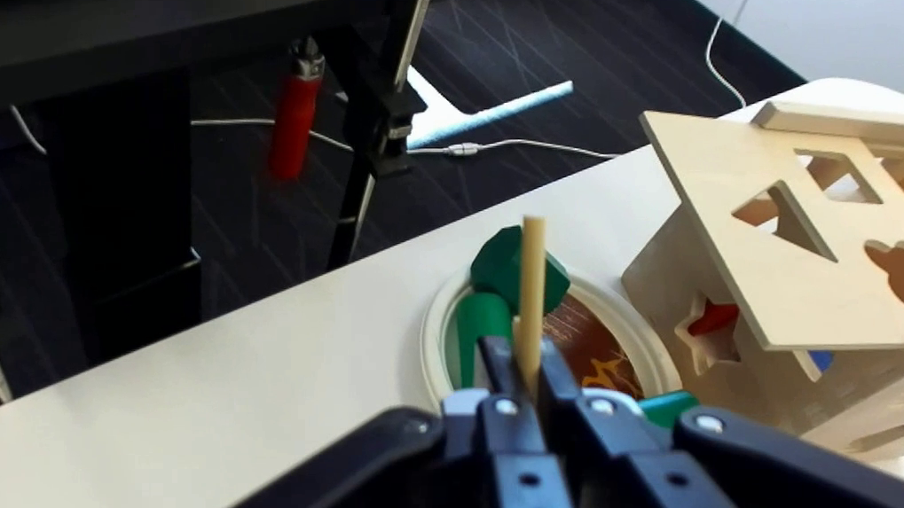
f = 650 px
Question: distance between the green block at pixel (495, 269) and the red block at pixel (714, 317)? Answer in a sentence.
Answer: It's about 13.8 centimeters.

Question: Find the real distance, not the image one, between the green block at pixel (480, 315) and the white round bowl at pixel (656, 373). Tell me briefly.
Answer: Approximately 11.2 centimeters.

